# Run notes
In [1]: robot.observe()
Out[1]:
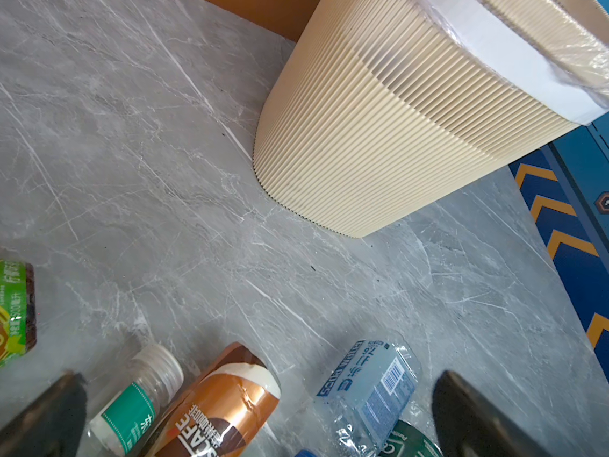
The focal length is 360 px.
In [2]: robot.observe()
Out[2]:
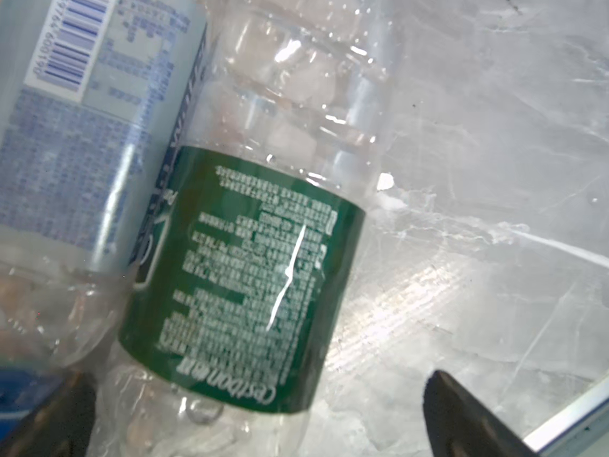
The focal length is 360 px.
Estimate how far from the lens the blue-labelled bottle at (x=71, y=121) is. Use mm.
Approx. 85 millimetres
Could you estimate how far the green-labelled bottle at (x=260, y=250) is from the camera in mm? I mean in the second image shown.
Approx. 91 millimetres
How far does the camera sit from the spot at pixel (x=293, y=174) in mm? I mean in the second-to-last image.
Approx. 400 millimetres
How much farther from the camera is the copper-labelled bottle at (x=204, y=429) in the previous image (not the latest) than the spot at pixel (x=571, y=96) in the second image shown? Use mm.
67 millimetres
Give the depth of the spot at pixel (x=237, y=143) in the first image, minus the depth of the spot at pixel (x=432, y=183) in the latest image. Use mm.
276 millimetres
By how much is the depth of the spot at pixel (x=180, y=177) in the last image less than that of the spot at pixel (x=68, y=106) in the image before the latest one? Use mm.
244 millimetres
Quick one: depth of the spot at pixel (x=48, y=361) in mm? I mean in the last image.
Approx. 91 millimetres
